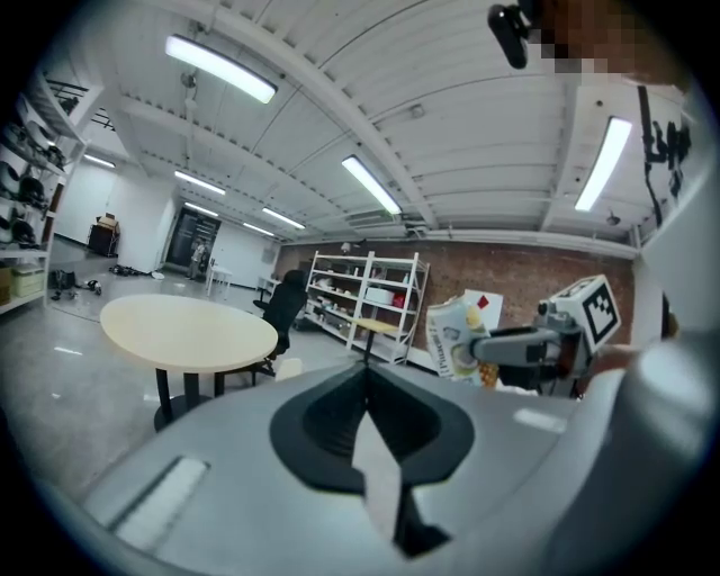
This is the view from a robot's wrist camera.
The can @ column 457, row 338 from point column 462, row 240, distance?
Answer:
302.8 centimetres
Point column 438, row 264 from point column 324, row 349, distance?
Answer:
253.9 centimetres
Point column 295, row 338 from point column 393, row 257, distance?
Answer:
257.6 centimetres
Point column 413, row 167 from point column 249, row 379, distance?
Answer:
303.2 centimetres
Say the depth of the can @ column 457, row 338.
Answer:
The can @ column 457, row 338 sits about 16.8 centimetres away.
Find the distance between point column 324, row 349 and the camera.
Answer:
Close to 271.1 centimetres.
